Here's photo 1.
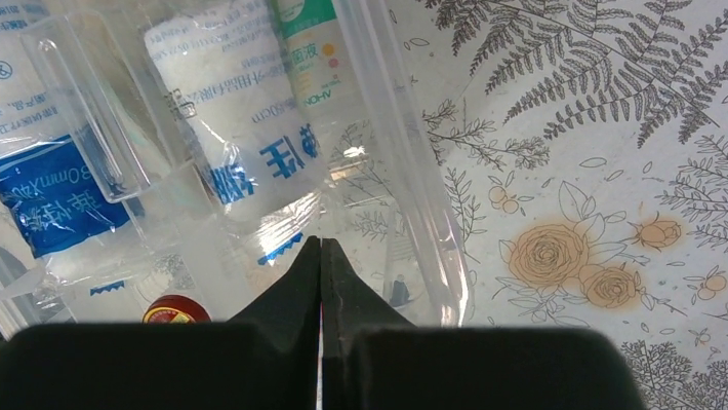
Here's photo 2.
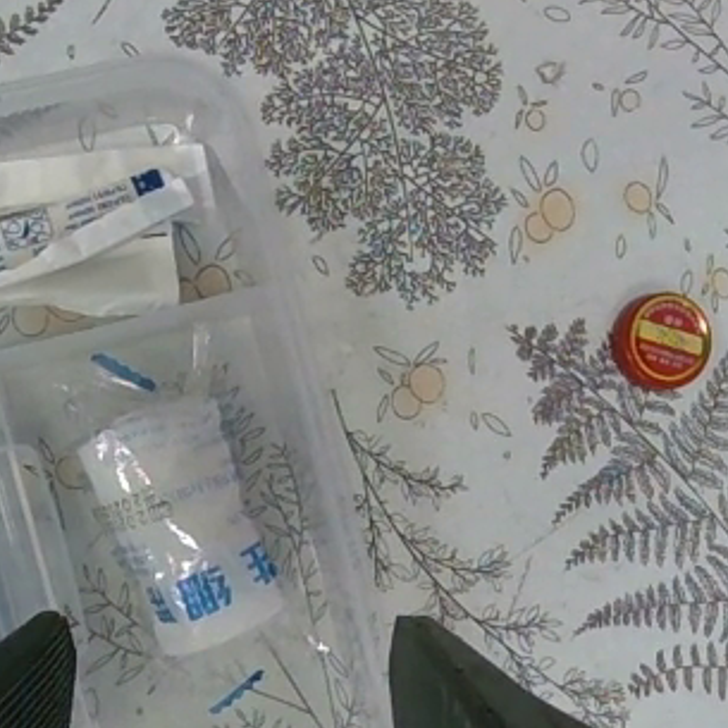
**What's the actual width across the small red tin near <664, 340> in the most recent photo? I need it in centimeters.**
2.8 cm

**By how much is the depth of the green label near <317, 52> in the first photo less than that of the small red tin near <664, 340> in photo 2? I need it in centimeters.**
9.3 cm

